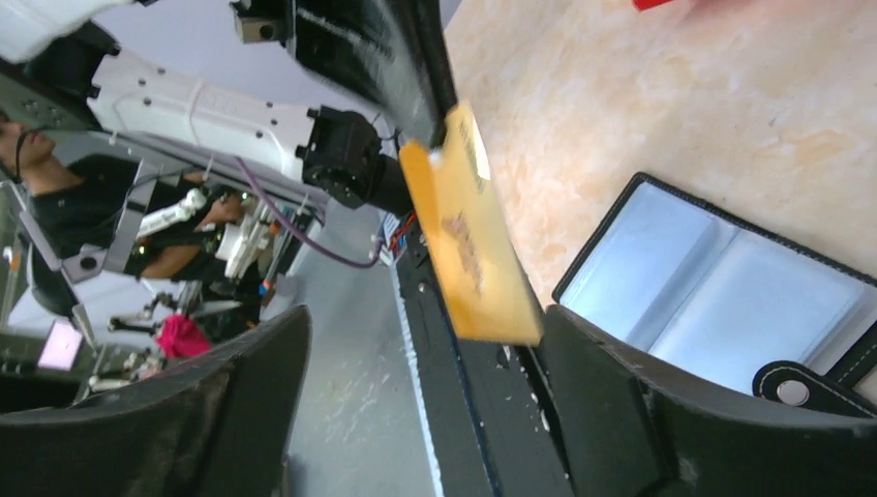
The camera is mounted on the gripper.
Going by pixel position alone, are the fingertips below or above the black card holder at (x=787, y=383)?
above

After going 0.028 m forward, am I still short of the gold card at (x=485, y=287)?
nope

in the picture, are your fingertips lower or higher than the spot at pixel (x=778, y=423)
higher

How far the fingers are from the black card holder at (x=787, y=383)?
approx 0.139 m

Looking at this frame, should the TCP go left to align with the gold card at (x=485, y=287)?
nope

